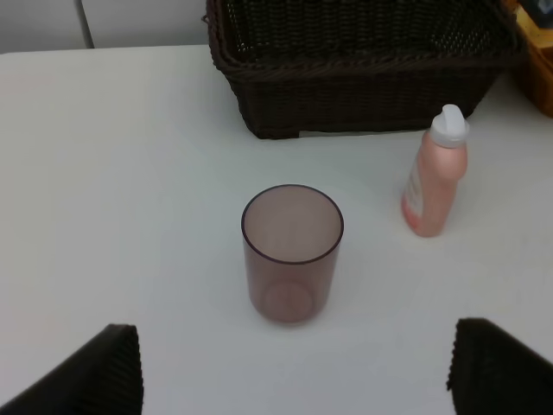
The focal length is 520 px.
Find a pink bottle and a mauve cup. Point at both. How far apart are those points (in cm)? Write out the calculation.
Pink bottle: at (441, 163), depth ≈ 41.4 cm
Mauve cup: at (292, 224), depth ≈ 39.9 cm
Offset across the image ≈ 12.6 cm
Depth offset = 41.4 - 39.9 = 1.5 cm
Total distance = √(offset across the image² + depth offset²) = √(12.6² + 1.5²) = 12.7 cm
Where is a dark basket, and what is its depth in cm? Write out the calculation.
Pixel: (350, 84)
Opposite edges: (219, 69), (505, 69)
Apparent span = 505 - 219 = 286 px
Physical span ≈ 26.2 cm
Distance = focal length × physical span / apparent span = 520 × 26.2 / 286 = 47.6 cm
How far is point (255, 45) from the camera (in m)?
0.633
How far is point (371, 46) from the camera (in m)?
0.655
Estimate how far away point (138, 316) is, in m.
0.415
